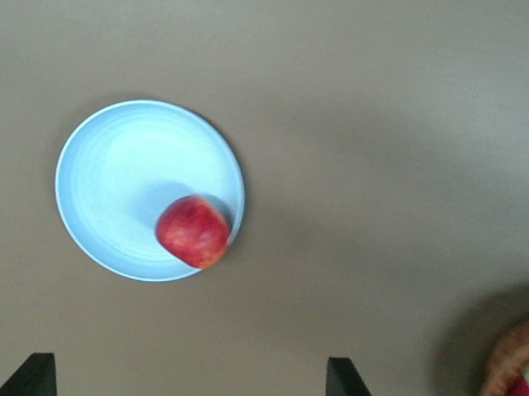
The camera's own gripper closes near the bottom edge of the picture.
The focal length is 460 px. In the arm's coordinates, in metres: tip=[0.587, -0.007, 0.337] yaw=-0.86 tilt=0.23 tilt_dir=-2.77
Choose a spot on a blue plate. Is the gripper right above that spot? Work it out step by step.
Blue plate: at (141, 154)
Where the gripper would land: (234, 175)
Offset right in the picture ≈ -0.099 m
Offset up in the picture ≈ 0.020 m
Picture right, in the arm's axes = (cos(yaw), sin(yaw)) = (cos(-0.86), sin(-0.86)) = (0.652, -0.758)
Picture up, in the arm's axes = (-sin(yaw), cos(yaw)) = (0.758, 0.652)
Move = offset right × picture right + offset up × picture up = -0.099 × (0.652, -0.758) + 0.020 × (0.758, 0.652) = (-0.049, 0.088) m
New position = tip + move = (0.587, -0.007) + (-0.049, 0.088) = (0.538, 0.081) m
Length of the move = √((-0.049)² + 0.088²) = 0.101 m
Lined up (within 0.02 m)? 0.101 ≥ 0.02, so no
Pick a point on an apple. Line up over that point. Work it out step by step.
Apple: at (191, 229)
Where the gripper would land: (234, 175)
Offset right in the picture ≈ -0.041 m
Offset up in the picture ≈ -0.045 m
Picture right, in the arm's axes = (cos(yaw), sin(yaw)) = (cos(-0.86), sin(-0.86)) = (0.652, -0.758)
Picture up, in the arm's axes = (-sin(yaw), cos(yaw)) = (0.758, 0.652)
Move = offset right × picture right + offset up × picture up = -0.041 × (0.652, -0.758) + (-0.045) × (0.758, 0.652) = (-0.061, 0.002) m
New position = tip + move = (0.587, -0.007) + (-0.061, 0.002) = (0.526, -0.005) m
Length of the move = √((-0.061)² + 0.002²) = 0.061 m
Lined up to begin with (within 0.02 m)? 0.061 ≥ 0.02, so no
